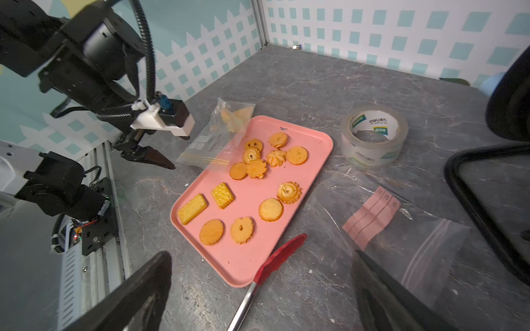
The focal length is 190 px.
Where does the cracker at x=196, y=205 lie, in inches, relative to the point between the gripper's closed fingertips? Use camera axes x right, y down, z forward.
(-5.1, 1.3, 10.7)

